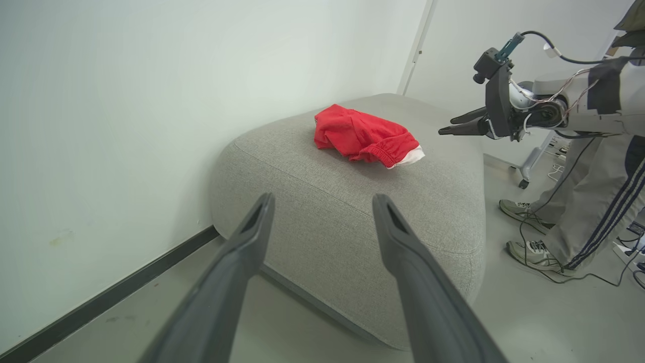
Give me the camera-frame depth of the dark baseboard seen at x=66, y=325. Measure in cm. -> 41.2 cm
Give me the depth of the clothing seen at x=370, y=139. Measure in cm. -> 42.7 cm
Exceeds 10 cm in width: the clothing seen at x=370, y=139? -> No
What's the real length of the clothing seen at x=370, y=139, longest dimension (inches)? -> 8.0 in
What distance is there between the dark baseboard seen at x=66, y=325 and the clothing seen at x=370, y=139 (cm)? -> 64.7 cm
